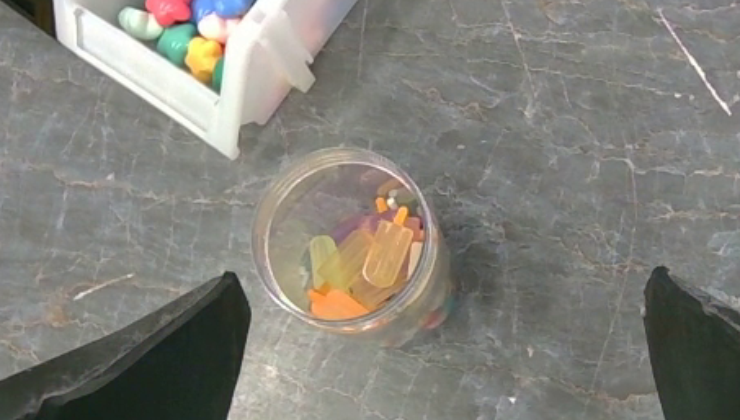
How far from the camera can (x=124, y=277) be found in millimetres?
383

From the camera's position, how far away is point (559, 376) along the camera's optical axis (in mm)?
327

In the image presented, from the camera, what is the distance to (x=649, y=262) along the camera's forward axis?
33.1cm

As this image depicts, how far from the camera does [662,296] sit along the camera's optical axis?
134 mm

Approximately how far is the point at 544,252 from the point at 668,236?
61mm

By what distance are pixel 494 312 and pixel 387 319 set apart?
112 mm

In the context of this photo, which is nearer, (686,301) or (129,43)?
(686,301)

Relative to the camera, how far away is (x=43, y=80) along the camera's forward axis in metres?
0.422

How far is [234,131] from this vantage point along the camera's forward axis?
1.132 ft

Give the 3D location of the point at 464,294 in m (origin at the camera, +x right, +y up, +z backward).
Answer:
(0.047, -0.042, -0.345)

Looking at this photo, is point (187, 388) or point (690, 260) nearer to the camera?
point (187, 388)

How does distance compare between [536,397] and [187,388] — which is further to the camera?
[536,397]

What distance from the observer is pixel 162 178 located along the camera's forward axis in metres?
0.392

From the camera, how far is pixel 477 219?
1.158 feet

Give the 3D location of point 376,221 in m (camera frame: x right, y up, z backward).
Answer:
(0.003, -0.004, -0.266)

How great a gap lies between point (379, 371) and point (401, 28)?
18.3 centimetres

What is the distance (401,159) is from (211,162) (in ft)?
0.335

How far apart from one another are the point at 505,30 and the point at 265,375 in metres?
0.218

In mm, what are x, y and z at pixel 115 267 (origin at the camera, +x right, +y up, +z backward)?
(-131, -30, -385)

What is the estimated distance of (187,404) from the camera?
12.0 centimetres

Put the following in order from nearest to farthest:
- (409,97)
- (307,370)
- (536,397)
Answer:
1. (536,397)
2. (307,370)
3. (409,97)

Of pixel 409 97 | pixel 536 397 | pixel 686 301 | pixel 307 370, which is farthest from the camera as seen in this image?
pixel 409 97

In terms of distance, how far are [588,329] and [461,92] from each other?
0.454ft
